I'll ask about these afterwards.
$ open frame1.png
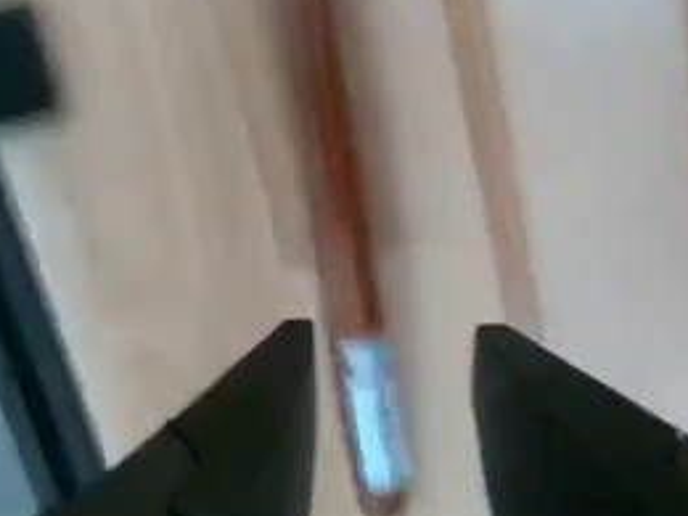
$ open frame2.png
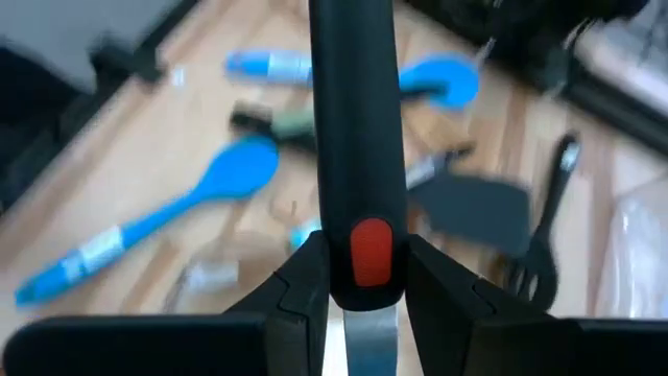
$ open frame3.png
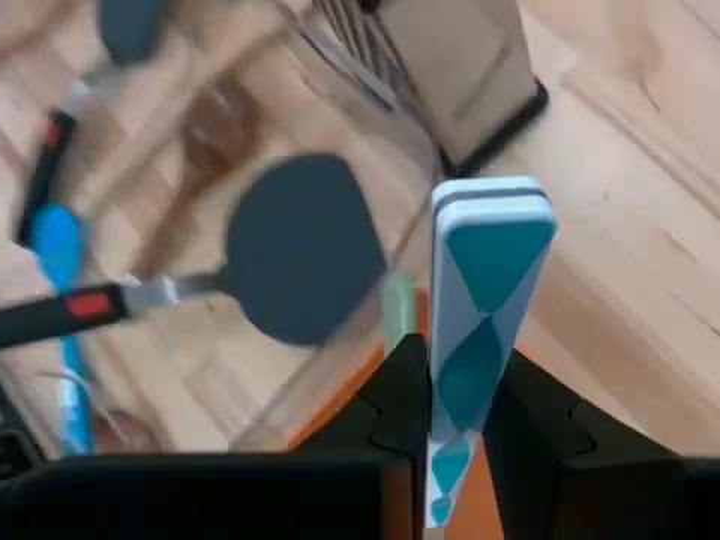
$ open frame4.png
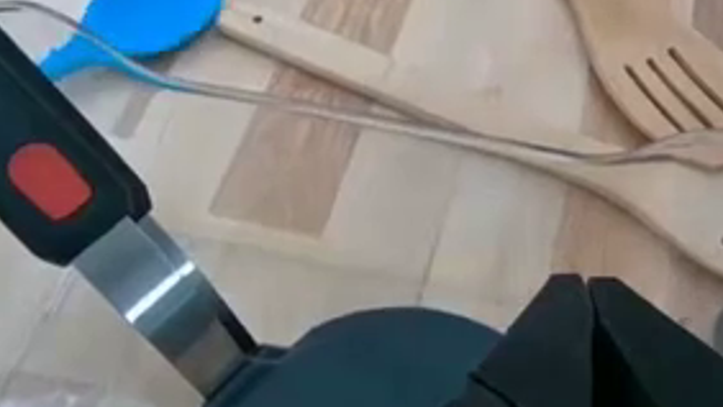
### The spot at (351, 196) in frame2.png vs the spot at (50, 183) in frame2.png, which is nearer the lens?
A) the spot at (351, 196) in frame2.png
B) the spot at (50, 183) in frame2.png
A) the spot at (351, 196) in frame2.png

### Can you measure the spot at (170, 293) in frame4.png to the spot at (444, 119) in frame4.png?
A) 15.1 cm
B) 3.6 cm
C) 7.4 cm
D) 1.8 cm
A) 15.1 cm

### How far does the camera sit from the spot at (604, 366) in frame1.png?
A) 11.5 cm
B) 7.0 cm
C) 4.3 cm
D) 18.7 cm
D) 18.7 cm

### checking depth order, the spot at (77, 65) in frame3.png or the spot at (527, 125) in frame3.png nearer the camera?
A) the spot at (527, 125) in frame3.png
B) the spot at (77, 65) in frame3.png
A) the spot at (527, 125) in frame3.png

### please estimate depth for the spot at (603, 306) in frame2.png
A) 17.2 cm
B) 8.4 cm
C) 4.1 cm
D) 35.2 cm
D) 35.2 cm

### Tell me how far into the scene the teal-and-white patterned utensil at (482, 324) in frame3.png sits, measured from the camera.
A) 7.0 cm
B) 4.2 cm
A) 7.0 cm

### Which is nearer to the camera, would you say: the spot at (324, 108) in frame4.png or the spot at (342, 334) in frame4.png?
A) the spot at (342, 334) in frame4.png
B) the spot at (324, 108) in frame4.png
A) the spot at (342, 334) in frame4.png

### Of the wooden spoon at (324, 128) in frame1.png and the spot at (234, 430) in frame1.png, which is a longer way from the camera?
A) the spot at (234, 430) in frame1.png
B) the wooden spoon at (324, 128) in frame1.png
B) the wooden spoon at (324, 128) in frame1.png

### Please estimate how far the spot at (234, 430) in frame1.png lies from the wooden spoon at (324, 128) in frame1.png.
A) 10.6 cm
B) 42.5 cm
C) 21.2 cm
A) 10.6 cm

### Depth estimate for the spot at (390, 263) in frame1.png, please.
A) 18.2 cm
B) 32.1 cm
A) 18.2 cm

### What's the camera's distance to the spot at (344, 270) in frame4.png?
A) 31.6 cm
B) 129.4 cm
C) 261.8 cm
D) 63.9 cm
A) 31.6 cm

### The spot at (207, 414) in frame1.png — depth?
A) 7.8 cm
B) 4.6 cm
A) 7.8 cm

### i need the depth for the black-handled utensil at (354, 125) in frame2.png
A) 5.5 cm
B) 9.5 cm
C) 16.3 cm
B) 9.5 cm

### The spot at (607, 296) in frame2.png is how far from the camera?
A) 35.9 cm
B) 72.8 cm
A) 35.9 cm

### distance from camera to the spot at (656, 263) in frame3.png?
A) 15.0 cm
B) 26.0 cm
B) 26.0 cm

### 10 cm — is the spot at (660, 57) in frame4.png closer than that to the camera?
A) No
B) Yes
A) No

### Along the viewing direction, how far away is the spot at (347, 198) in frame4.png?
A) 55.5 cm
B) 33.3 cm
B) 33.3 cm

